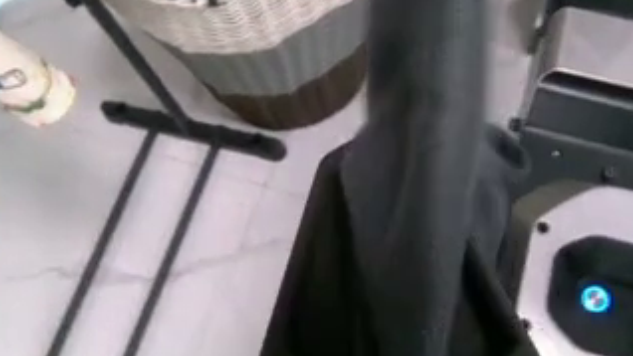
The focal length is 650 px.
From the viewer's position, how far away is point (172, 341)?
114.6 centimetres

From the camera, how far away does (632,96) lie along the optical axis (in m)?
0.408

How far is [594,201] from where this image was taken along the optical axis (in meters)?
0.395

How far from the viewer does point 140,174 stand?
1.283m

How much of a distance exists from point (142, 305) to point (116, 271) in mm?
88

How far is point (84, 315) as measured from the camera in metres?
1.189

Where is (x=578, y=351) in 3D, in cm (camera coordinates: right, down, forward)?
(14.8, 9.8, 36.3)

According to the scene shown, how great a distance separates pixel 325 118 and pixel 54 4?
27.90 inches

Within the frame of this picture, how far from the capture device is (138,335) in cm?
115.7

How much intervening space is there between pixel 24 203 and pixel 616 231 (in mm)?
1191

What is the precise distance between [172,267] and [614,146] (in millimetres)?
925

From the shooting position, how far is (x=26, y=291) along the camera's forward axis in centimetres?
122.7

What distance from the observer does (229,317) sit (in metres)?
1.150

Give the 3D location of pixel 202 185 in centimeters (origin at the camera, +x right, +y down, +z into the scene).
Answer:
(-22.0, 1.7, 125.2)

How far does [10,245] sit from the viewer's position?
1268 millimetres

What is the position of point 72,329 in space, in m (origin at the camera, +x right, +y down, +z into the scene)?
(-0.447, 0.279, 1.182)

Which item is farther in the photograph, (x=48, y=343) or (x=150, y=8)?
(x=48, y=343)

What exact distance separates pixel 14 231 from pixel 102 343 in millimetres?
308

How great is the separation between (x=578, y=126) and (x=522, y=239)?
91mm
